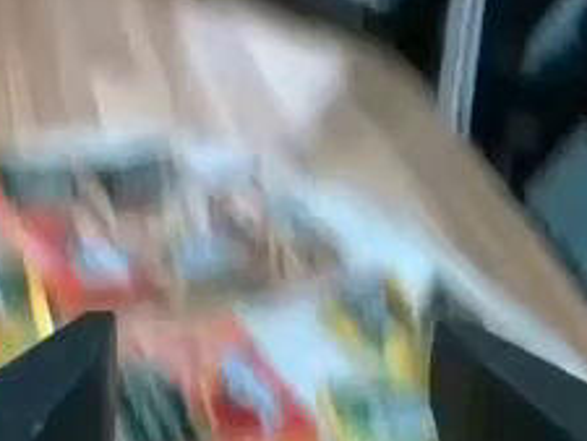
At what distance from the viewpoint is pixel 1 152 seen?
1.072ft

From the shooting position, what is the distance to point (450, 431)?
0.338 ft

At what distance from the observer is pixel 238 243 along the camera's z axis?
1.187 feet

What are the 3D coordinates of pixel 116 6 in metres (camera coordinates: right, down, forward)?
(-0.109, -0.130, 0.506)

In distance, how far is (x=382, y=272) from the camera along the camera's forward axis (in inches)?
16.19

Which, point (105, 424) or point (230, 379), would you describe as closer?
point (105, 424)

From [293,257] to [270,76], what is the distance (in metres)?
0.202

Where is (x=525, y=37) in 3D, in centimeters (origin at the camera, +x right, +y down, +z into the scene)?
(21.7, -17.3, 81.8)

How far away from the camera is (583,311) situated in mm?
516

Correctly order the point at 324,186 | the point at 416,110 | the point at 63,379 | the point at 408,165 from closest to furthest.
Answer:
the point at 63,379, the point at 324,186, the point at 408,165, the point at 416,110

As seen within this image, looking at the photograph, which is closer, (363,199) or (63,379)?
(63,379)

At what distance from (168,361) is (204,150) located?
156 millimetres

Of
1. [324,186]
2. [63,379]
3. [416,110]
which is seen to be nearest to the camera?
[63,379]

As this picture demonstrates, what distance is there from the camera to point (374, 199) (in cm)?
48.4

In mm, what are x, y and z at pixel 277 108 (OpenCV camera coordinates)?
(-11, -68, 514)

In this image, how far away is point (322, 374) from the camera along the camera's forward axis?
1.063 feet

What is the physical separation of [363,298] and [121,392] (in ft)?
0.490

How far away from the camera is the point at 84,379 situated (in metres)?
0.083

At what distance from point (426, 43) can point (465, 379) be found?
65.7cm

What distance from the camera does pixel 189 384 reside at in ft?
0.921

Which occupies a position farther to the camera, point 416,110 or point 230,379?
point 416,110

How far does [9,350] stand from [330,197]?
0.232 metres

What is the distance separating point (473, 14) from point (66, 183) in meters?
0.452
